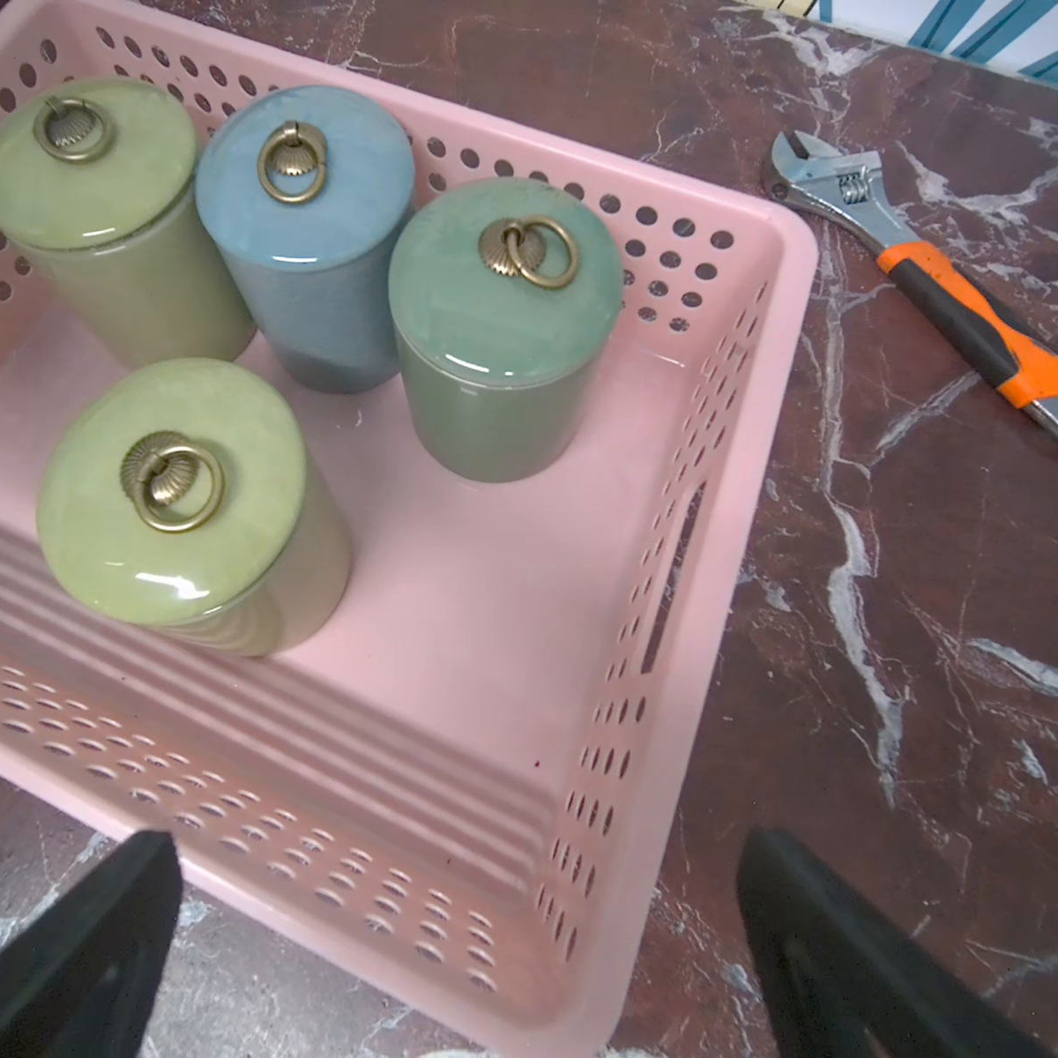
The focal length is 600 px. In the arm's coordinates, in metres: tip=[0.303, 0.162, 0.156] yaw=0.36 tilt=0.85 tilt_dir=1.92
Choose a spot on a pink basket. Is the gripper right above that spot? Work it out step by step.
Pink basket: pixel (264, 778)
Where the gripper would land: (453, 815)
Offset right in the picture ~ -0.074 m
Offset up in the picture ~ 0.012 m
Picture right, in the arm's axes = (cos(yaw), sin(yaw)) = (cos(0.36), sin(0.36)) = (0.936, 0.352)
Picture up, in the arm's axes = (-sin(yaw), cos(yaw)) = (-0.352, 0.936)
Move = offset right * picture right + offset up * picture up = -0.074 * (0.936, 0.352) + 0.012 * (-0.352, 0.936) = (-0.073, -0.015) m
Target = tip + move = (0.303, 0.162) + (-0.073, -0.015) = (0.230, 0.147) m
Length of the move = sqrt((-0.073)**2 + (-0.015)**2) = 0.075 m
Lined up (within 0.02 m)? 0.075 >= 0.02, so no
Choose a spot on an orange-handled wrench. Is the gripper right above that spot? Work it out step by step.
Orange-handled wrench: pixel (950, 293)
Where the gripper would land: (453, 815)
Offset right in the picture ~ 0.235 m
Offset up in the picture ~ 0.215 m
Picture right, in the arm's axes = (cos(yaw), sin(yaw)) = (cos(0.36), sin(0.36)) = (0.936, 0.352)
Picture up, in the arm's axes = (-sin(yaw), cos(yaw)) = (-0.352, 0.936)
Move = offset right * picture right + offset up * picture up = 0.235 * (0.936, 0.352) + 0.215 * (-0.352, 0.936) = (0.144, 0.284) m
Target = tip + move = (0.303, 0.162) + (0.144, 0.284) = (0.447, 0.446) m
Length of the move = sqrt(0.144**2 + 0.284**2) = 0.318 m
Lined up (within 0.02 m)? 0.318 >= 0.02, so no
